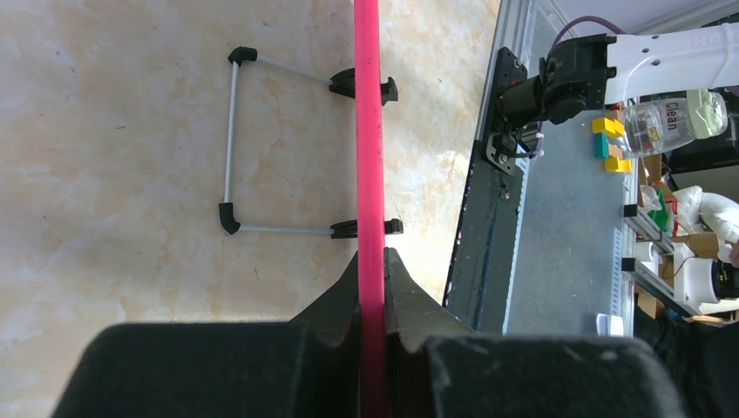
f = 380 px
Pick the nearer of the spot at pixel <101, 276> and the spot at pixel <713, 82>.
Answer:
spot at pixel <101, 276>
Can you estimate how far the spot at pixel <509, 90> is from the spot at pixel <397, 101> in mm? Number only.
Answer:
200
I need to know: is the spot at pixel <397, 101> nearer the camera than the spot at pixel <74, 382> is?
Answer:
No.
Compare the depth of the spot at pixel <383, 31> and the spot at pixel <509, 90>. Which is farther?
Answer:
spot at pixel <509, 90>
Report the depth value at the spot at pixel <64, 374>. Use mm. Number only.
Answer:
230
How far is the spot at pixel <383, 31> to the spot at pixel <713, 82> in mm? Number only.
Answer:
364
